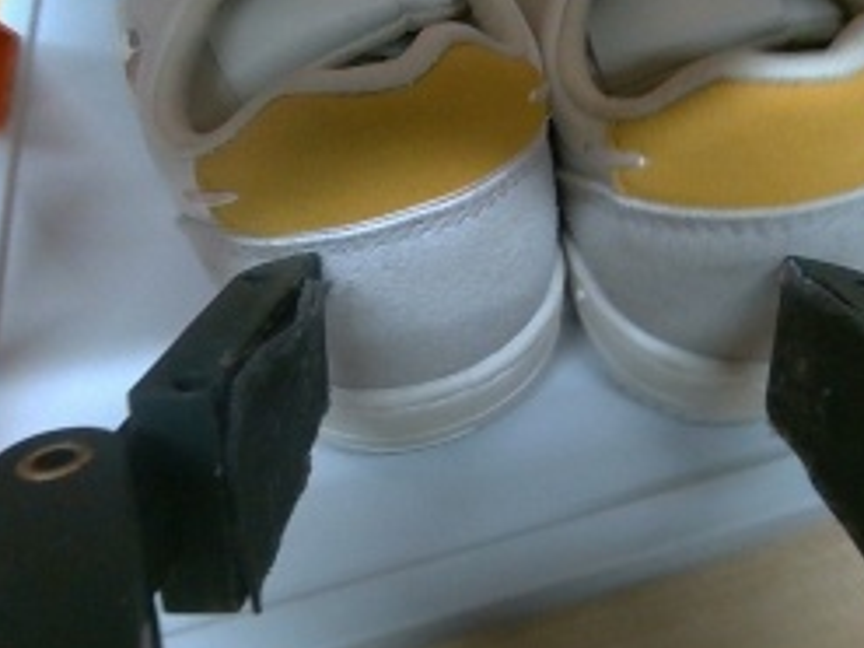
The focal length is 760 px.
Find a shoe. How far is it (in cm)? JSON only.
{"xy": [334, 75], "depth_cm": 8.5}
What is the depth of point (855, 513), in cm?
8.2
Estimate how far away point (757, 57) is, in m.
0.087
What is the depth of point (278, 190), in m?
0.087
